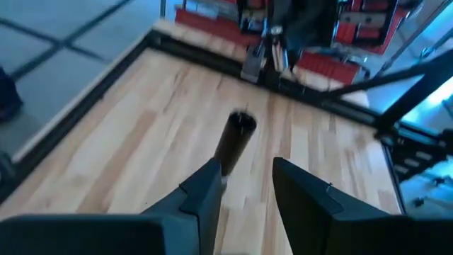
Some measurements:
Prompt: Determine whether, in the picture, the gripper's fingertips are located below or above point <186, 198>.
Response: above

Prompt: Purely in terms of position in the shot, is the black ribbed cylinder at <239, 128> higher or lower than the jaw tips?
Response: higher

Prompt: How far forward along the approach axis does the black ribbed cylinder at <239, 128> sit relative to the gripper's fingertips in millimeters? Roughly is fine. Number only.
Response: 169

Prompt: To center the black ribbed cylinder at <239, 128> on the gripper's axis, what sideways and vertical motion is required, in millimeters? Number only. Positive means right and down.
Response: 3, 40

